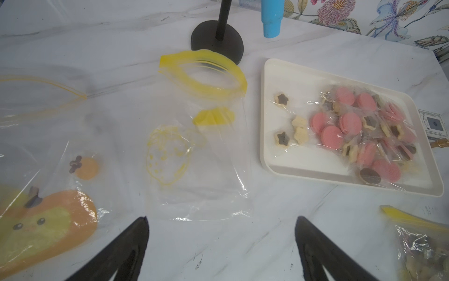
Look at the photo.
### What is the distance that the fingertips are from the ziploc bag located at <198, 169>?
About 160 mm

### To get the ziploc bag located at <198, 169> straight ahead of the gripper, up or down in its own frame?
Down

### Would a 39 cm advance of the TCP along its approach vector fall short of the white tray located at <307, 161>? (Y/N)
N

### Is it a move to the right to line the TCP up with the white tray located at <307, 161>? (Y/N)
Y

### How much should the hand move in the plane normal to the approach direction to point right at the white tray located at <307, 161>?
Right: 156 mm and down: 79 mm

